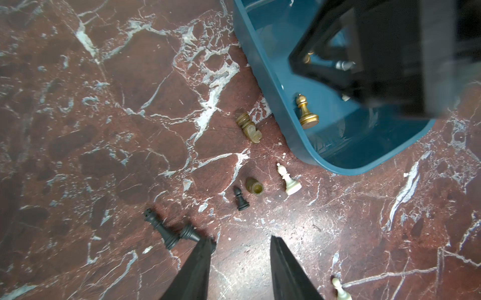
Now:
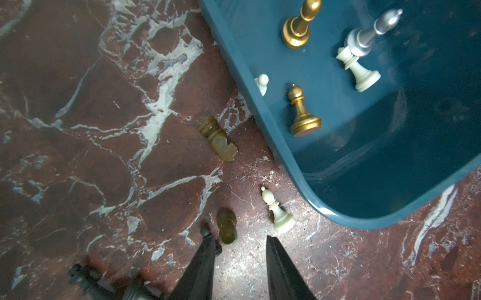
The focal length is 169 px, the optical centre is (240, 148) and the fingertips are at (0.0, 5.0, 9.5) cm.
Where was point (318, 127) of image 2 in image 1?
[316, 121]
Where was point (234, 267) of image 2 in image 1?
[257, 221]
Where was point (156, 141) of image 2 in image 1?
[206, 127]
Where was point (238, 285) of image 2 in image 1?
[259, 234]
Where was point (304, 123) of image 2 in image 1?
[307, 118]
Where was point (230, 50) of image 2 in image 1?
[260, 67]
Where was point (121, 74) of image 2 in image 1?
[185, 82]
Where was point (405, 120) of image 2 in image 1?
[377, 120]
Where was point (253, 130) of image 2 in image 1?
[271, 123]
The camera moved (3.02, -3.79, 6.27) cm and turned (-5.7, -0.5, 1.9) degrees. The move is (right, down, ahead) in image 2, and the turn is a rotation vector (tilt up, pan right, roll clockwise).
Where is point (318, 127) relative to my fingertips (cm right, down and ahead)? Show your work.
Match in image 1: (316, 121)
Lens distortion: small
Corrected for the turn = (316, 121) rotated by (5.7, 0.5, -1.9) degrees = (318, 101)
Shift in y = 101 − 127 = -26 px
Pixels from centre = 101 − 148 = -47 px
Depth = (focal length × move down − pixels from centre × move ahead) ÷ shift = (169 × (-3.79) − (-47) × 6.27) ÷ (-26) = (-640.51 − (-294.69)) ÷ (-26) = -345.82 ÷ (-26) = 13.3 cm
Right of the camera = (x − centre x) × depth ÷ focal length = (318 − 240) × 13.3 ÷ 169 = 6.1 cm
Down from the camera = (y − centre y) × depth ÷ focal length = (127 − 148) × 13.3 ÷ 169 = -1.7 cm
Offset = (right, down, depth) − fingertips = (6.1, -1.7, 13.3) − (0.0, 5.0, 9.5) = (6.1, -6.7, 3.8) cm
Between the fingers? no
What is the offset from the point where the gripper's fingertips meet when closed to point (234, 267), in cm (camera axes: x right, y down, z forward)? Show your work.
Match in image 1: (257, 221)
Lens distortion: small
Corrected for the turn = (257, 221) rotated by (5.7, 0.5, -1.9) degrees = (260, 201)
Shift in y = 201 − 267 = -66 px
Pixels from centre = 201 − 148 = 53 px
Depth = (focal length × move down − pixels from centre × move ahead) ÷ shift = (169 × (-3.79) − 53 × 6.27) ÷ (-66) = (-640.51 − 332.31) ÷ (-66) = -972.82 ÷ (-66) = 14.7 cm
Right of the camera ≈ -0.5 cm
Down from the camera ≈ 9.7 cm
Offset = (right, down, depth) − fingertips = (-0.5, 9.7, 14.7) − (0.0, 5.0, 9.5) = (-0.5, 4.7, 5.2) cm
Between the fingers? no
